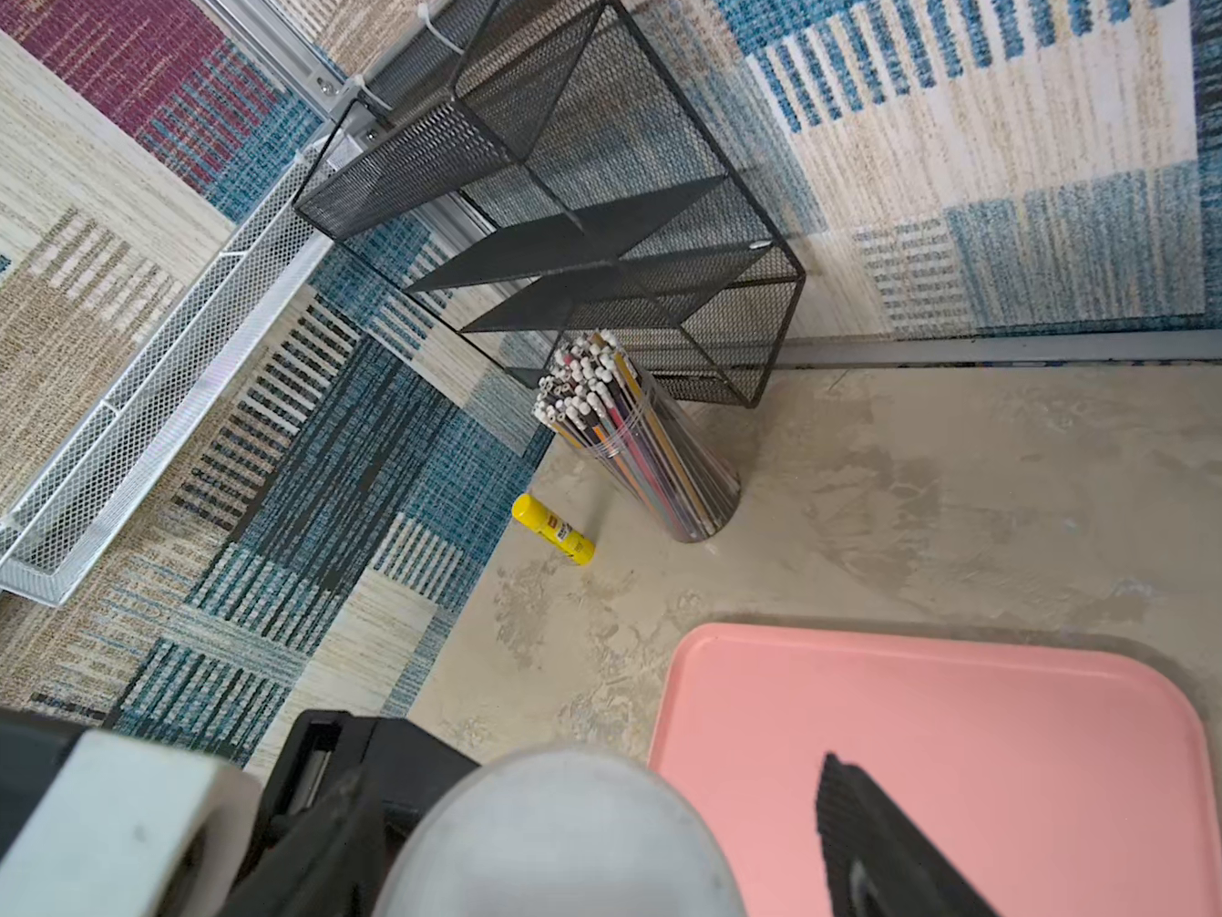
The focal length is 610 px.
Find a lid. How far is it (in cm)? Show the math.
Position in the image: (555, 892)
Opposite edges: (386, 879), (735, 879)
Size in the image = 735 − 386 = 349 px
Actual size ≈ 5.4 cm
Depth = focal length × actual size / size in the image = 610 × 5.4 / 349 = 9.4 cm
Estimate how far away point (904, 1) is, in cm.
33.8
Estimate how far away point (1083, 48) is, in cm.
31.6
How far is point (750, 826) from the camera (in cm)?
39.8
